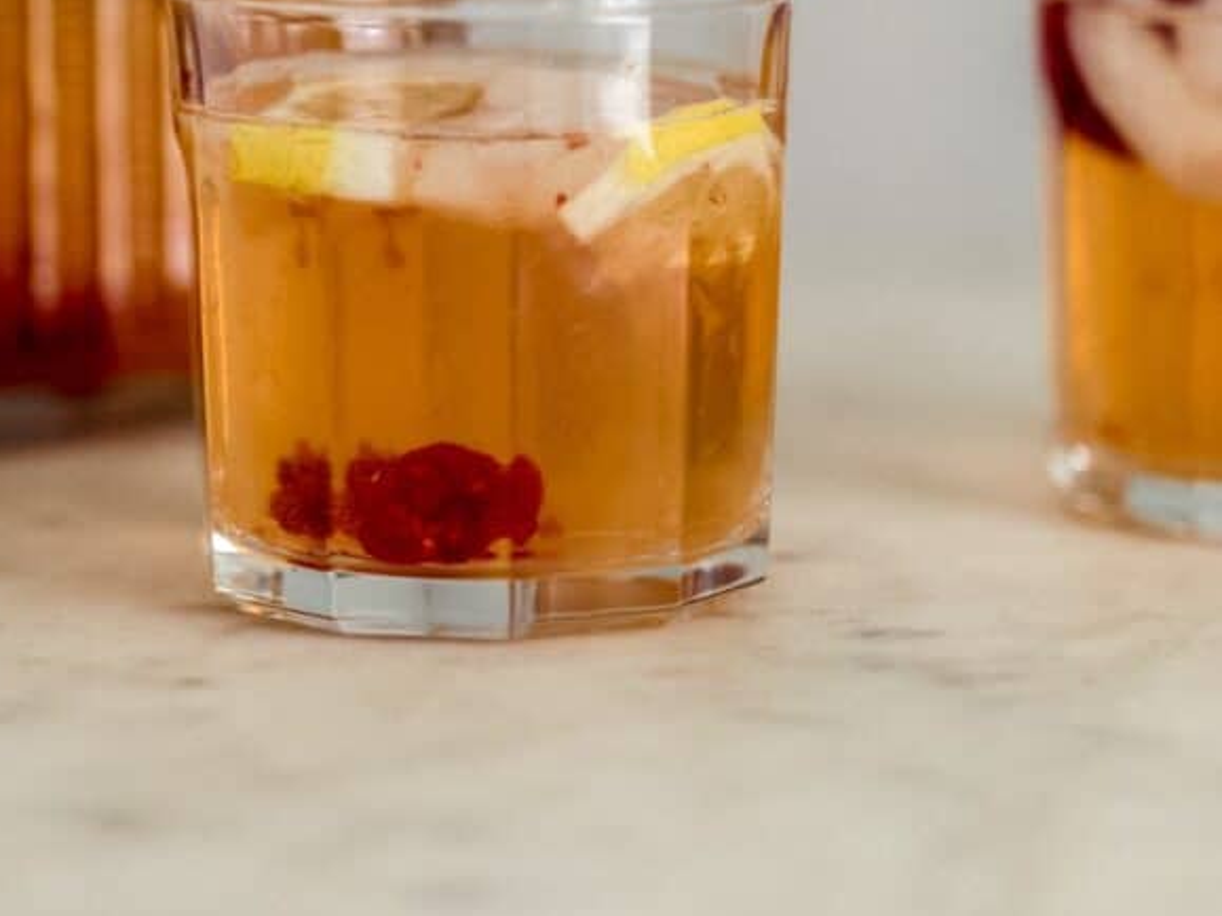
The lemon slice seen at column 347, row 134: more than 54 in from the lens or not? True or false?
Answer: False
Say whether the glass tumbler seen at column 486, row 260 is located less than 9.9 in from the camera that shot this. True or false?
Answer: False
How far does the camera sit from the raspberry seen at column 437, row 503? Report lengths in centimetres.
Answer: Approximately 63.2 cm.
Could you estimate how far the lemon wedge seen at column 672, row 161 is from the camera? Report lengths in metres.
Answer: It's about 0.637 m away.
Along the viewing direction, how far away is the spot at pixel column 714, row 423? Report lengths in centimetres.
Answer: 64.5 cm.
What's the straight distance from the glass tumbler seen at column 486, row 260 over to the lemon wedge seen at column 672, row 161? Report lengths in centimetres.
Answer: 2.8 cm
